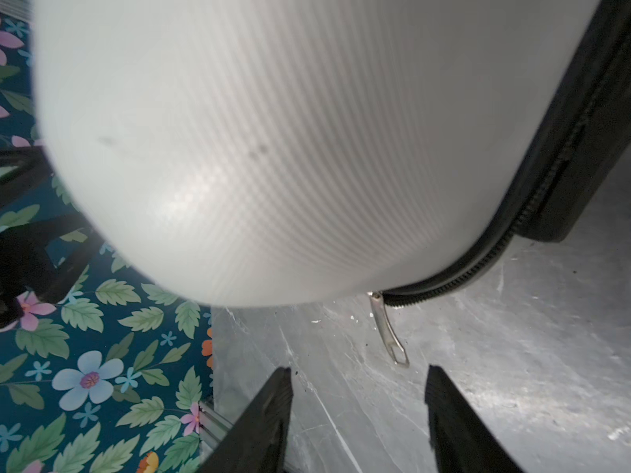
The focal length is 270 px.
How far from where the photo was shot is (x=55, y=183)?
0.573m

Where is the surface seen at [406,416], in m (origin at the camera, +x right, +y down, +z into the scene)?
(0.081, 0.149, 0.229)

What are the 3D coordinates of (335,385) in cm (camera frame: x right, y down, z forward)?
(2.6, 15.7, 30.1)

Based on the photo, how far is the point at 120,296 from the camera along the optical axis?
599mm

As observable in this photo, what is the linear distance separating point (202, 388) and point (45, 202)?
0.457 m

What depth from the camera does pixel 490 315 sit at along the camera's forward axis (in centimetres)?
17.4

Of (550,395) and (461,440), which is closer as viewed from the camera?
(461,440)

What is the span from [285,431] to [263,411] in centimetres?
2.4

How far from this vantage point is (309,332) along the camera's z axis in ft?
1.114

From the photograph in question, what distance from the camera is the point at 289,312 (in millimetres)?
374

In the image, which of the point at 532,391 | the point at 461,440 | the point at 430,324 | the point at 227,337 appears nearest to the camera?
the point at 461,440

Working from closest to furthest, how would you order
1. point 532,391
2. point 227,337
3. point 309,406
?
point 532,391
point 309,406
point 227,337

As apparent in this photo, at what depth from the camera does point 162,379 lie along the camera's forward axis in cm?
61.8

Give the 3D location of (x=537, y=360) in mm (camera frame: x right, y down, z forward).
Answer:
(142, 75, 151)

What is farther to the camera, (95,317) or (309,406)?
(95,317)

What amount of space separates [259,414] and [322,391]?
27.6 centimetres

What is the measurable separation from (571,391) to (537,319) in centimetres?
4.1

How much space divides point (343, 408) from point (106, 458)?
1.710 ft

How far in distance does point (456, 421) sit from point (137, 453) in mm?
720

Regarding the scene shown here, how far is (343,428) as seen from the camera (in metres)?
0.291

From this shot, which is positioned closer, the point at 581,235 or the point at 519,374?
the point at 581,235

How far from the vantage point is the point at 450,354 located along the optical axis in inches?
7.73

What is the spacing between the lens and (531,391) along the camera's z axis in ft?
0.505
